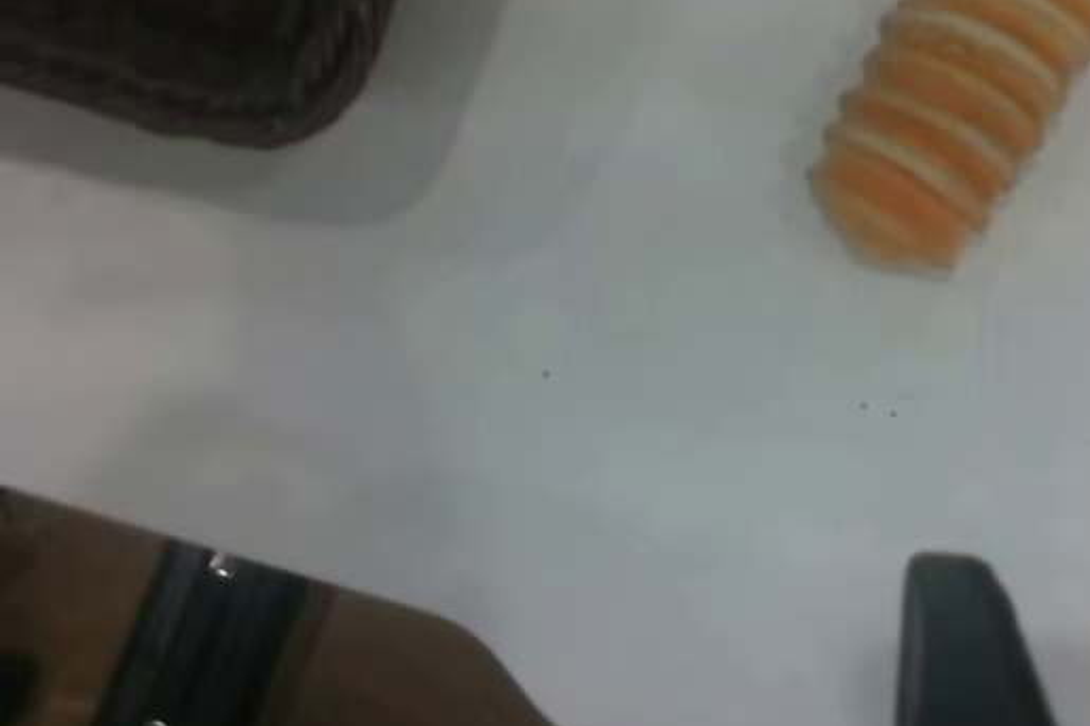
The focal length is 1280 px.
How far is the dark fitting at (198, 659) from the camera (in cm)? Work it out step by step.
Actual size: about 14.9 cm
Opposite edges: (131, 632), (265, 687)
Apparent size = sqrt((265 - 131)^2 + (687 - 632)^2) = 145 px
Depth = focal length * actual size / apparent size = 1280 * 14.9 / 145 = 131.5 cm
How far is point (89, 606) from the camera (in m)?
1.338
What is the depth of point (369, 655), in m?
1.256
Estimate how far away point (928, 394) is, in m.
0.420
